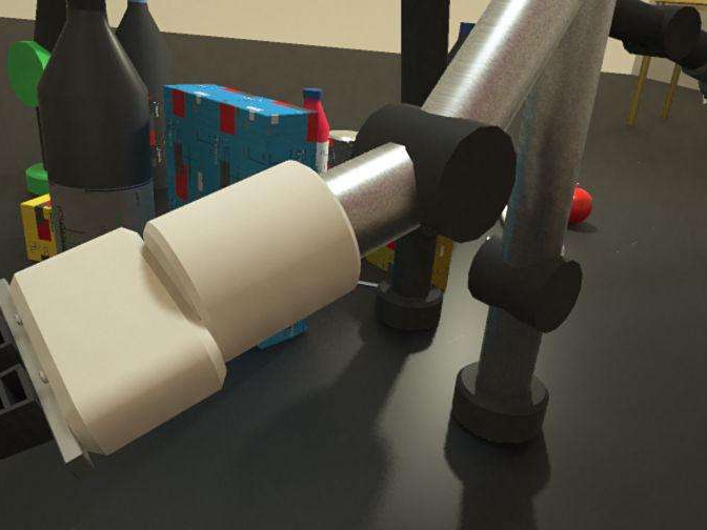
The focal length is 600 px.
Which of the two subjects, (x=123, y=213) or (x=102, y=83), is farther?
(x=123, y=213)

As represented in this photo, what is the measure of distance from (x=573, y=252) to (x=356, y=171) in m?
0.72

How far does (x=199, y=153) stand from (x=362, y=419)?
0.30 m

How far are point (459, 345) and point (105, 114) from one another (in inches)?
15.72

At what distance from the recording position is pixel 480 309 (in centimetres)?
70.9

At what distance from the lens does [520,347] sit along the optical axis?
1.529ft

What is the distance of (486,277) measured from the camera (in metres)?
0.46

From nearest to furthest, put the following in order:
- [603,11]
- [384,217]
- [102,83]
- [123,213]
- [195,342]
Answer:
[195,342] < [384,217] < [603,11] < [102,83] < [123,213]

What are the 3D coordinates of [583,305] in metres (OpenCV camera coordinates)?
(0.288, 0.051, 0.742)

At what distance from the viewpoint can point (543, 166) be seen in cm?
41.0

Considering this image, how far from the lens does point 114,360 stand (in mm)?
220

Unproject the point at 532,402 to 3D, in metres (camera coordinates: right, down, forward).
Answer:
(0.146, 0.111, 0.483)

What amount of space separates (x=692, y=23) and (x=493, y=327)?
46.4cm

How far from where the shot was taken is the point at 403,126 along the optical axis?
30.0cm

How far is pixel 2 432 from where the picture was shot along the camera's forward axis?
0.708 ft

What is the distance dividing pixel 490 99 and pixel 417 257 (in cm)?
33.0

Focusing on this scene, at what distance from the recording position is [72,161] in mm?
506

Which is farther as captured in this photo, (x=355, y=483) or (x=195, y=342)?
(x=355, y=483)

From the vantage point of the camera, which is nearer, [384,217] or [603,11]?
[384,217]

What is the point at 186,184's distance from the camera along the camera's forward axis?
625 millimetres

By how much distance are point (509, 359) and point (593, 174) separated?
43.47 inches

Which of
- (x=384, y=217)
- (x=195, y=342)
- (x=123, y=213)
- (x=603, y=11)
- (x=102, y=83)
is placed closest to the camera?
(x=195, y=342)

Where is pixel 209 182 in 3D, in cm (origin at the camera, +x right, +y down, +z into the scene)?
(-14.0, -8.1, 59.1)
